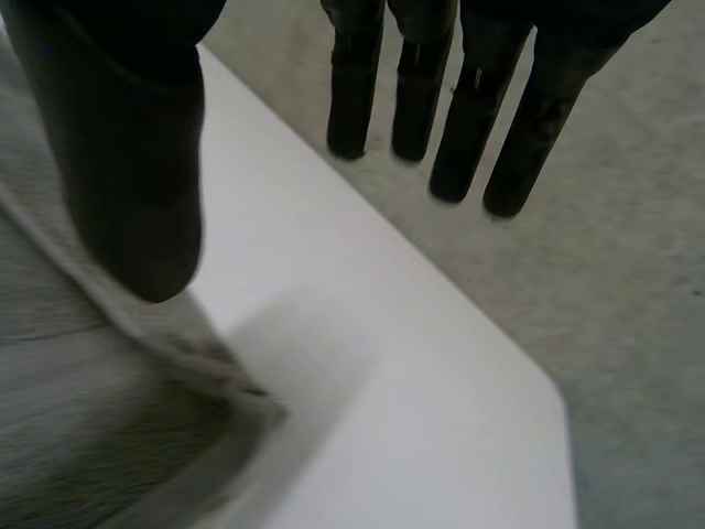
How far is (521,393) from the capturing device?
0.530m

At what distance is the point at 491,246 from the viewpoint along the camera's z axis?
60.4cm

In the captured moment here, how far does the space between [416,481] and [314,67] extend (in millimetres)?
551

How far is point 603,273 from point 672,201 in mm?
114

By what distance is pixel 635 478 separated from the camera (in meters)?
0.614

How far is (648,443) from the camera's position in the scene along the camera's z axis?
59.4 centimetres

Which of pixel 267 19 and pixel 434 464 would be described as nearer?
pixel 434 464

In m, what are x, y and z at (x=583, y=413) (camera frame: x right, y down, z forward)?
(0.337, 0.220, 0.618)

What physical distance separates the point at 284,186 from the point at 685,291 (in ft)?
1.679

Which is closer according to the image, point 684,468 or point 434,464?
point 434,464

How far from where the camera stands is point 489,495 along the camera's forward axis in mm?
363

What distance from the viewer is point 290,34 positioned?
0.630 meters

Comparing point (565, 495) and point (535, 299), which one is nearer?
point (565, 495)

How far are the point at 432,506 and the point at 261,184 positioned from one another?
373 millimetres

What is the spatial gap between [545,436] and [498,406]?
71mm

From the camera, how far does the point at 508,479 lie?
15.48 inches

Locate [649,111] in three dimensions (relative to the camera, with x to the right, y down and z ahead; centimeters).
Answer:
(34.6, -17.1, 49.4)

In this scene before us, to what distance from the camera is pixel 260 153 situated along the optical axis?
0.560m

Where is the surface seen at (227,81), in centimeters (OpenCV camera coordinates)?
(-18.3, -27.1, 65.2)

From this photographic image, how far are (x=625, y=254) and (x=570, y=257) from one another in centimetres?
6.3

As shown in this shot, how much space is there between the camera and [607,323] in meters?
0.573
